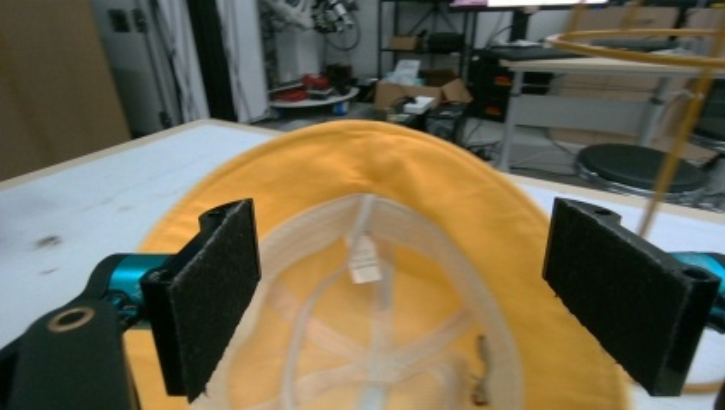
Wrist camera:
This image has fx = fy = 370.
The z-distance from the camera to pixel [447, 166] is 20 cm.
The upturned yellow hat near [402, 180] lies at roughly 20 cm from the camera.
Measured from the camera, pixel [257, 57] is 232 cm away.
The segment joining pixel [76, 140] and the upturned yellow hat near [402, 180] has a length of 194 cm.
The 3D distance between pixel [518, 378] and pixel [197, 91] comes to 149 cm.
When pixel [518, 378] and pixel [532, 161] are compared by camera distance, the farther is pixel [532, 161].
